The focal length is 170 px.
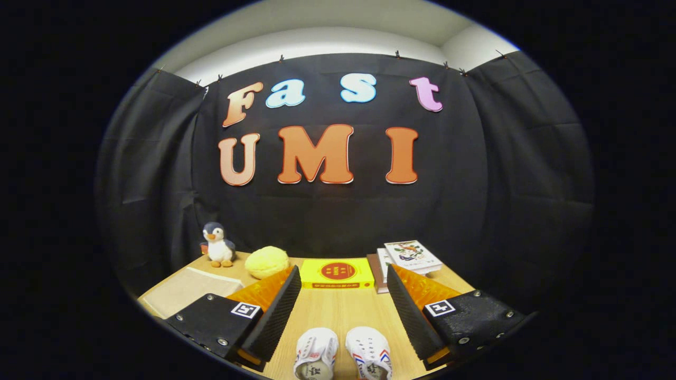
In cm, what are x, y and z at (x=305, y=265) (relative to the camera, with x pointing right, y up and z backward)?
(-14.5, -30.4, -60.7)

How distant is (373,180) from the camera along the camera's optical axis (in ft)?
2.587

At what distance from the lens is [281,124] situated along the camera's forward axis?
0.773m

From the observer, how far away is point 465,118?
715 millimetres

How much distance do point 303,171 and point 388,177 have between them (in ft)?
1.304

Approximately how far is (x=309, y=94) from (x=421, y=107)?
59.7cm

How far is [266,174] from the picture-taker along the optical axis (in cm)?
80.8

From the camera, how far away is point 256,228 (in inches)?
33.37

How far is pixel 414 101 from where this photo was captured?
726 millimetres

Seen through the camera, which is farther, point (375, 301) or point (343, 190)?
point (343, 190)

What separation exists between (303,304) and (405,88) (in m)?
1.181

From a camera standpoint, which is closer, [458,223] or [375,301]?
[375,301]

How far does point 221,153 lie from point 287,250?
0.752 metres

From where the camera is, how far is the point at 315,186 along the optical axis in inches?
31.63

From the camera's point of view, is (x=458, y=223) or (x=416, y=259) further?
(x=458, y=223)

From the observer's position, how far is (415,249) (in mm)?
597

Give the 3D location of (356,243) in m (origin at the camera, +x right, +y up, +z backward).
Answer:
(0.066, -0.265, -0.826)

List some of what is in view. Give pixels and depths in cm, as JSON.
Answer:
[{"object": "wooden table", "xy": [343, 311], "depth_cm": 39.3}, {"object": "yellow ball", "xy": [267, 262], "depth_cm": 52.0}, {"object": "penguin toy", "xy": [217, 244], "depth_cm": 57.0}, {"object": "yellow box", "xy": [336, 273], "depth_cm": 55.4}]
